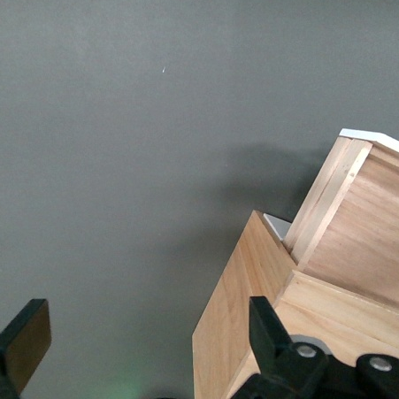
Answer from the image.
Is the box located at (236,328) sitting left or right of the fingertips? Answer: I'm going with right.
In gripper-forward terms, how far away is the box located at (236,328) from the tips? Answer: About 25.5 centimeters.
